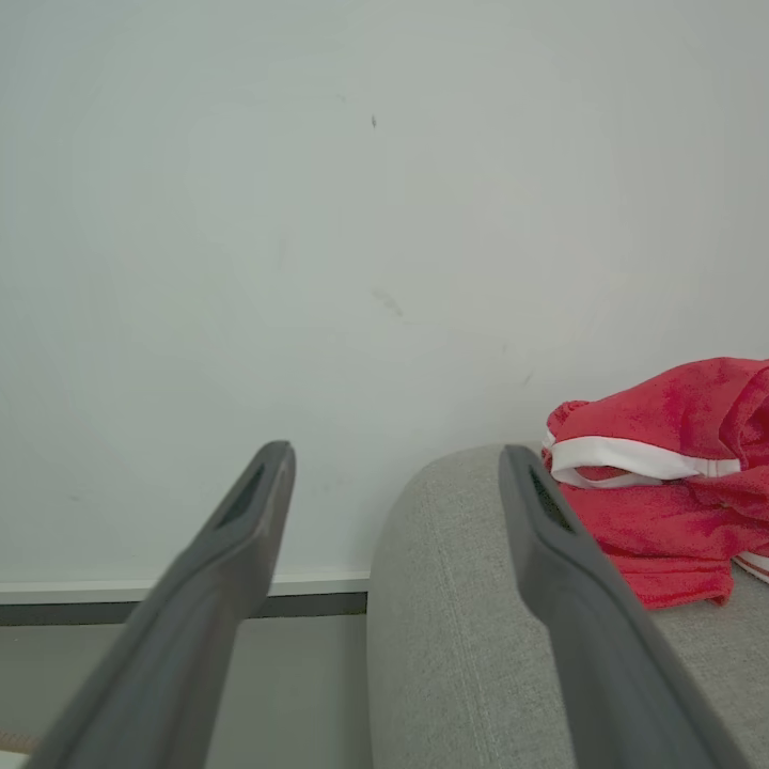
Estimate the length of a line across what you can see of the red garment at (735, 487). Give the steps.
True span ≈ 12.6 cm
Opposite edges: (698, 363), (762, 578)
Span in the image = √((762 − 698)² + (578 − 363)²) = 224 px
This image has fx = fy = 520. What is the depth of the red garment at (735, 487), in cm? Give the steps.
Depth = focal length × true span ÷ span in the image = 520 × 12.6 ÷ 224 = 29.2 cm
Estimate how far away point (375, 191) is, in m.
0.48
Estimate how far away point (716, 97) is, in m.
0.47
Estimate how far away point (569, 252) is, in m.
0.52
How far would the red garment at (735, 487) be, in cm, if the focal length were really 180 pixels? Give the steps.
Depth = focal length × true span ÷ span in the image = 180 × 12.6 ÷ 224 = 10.1 cm
